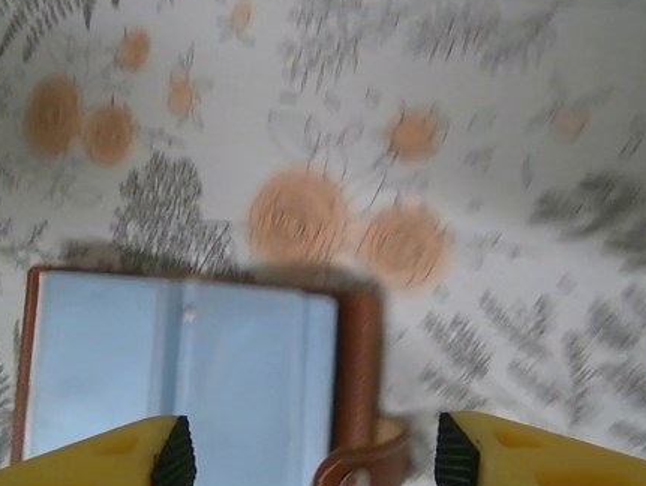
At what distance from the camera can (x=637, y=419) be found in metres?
0.166

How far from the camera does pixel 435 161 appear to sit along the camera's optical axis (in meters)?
0.194

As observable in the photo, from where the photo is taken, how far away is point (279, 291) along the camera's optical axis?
206mm

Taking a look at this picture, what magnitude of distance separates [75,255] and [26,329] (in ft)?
0.126

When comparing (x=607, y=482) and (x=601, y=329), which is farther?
(x=601, y=329)

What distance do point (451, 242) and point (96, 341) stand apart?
0.477 ft

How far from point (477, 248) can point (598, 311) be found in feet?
0.128

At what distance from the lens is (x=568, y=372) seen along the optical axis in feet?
0.571

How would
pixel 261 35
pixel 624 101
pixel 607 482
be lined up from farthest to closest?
pixel 261 35 → pixel 624 101 → pixel 607 482

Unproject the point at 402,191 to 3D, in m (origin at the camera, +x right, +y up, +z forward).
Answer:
(0.027, 0.018, 0.199)

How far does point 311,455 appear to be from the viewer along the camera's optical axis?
19.8 cm

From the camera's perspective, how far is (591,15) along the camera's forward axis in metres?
0.175

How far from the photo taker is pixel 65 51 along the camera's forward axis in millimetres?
277

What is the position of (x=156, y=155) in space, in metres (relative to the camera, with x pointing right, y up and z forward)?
(-0.071, 0.038, 0.248)

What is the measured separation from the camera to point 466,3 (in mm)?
192

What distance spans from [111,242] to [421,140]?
14.4cm

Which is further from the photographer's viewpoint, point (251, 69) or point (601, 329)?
point (251, 69)

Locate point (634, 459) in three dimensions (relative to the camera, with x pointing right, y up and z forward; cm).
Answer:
(3.9, -2.7, 7.4)

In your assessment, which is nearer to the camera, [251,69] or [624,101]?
[624,101]

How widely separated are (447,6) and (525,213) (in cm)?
7.5

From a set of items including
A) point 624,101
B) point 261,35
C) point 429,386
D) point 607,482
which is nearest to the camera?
point 607,482

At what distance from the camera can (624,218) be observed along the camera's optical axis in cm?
16.9
